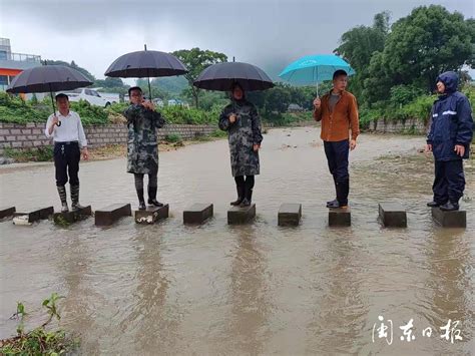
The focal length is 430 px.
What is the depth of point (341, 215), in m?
5.551
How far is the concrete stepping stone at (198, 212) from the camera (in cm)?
596.5
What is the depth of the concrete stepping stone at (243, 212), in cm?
588.3
